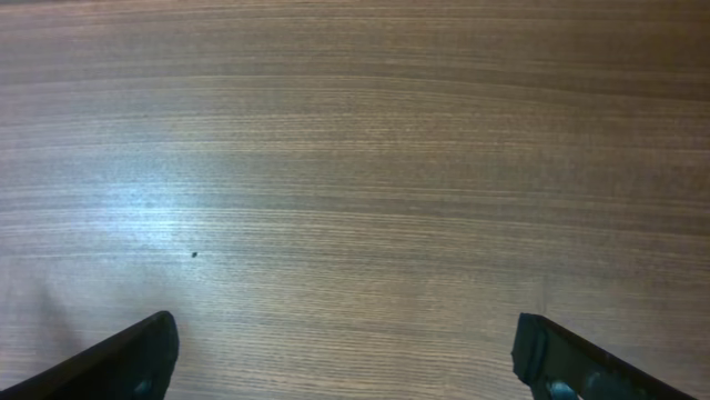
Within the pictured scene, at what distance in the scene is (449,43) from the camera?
1.127 ft

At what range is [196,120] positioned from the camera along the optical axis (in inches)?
13.90

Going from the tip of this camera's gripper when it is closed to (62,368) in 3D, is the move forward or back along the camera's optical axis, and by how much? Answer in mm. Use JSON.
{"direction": "back", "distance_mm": 32}

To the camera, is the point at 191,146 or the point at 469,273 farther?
the point at 191,146

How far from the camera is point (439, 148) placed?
325 millimetres

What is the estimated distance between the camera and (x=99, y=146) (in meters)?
0.358

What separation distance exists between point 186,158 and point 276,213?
0.107m

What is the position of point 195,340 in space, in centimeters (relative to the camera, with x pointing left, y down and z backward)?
(13.6, 12.3, -31.2)

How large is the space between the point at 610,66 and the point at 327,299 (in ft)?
1.083

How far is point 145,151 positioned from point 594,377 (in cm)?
38.6

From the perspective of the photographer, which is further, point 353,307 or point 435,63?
point 435,63

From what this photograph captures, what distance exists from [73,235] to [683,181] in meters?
0.550

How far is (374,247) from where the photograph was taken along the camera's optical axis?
1.027 ft

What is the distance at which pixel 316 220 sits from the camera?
1.058ft

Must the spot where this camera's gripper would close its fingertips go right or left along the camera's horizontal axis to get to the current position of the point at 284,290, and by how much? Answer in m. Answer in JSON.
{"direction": "left", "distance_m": 0.058}

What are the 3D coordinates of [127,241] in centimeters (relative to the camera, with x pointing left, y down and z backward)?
(21.1, 4.0, -33.6)

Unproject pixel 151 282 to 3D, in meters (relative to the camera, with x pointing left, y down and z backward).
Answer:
(0.182, 0.076, -0.326)

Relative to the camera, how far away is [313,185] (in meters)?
0.329

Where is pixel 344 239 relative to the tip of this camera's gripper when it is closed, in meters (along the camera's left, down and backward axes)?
(0.006, 0.000, -0.222)

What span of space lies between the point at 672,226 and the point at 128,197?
0.483 metres

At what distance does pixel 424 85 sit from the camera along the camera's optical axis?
33.8cm

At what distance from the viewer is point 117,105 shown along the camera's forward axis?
365 millimetres

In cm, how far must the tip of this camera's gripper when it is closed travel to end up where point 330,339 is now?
22.4

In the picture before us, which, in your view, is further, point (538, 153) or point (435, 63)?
point (435, 63)

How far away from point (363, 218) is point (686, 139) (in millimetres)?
285
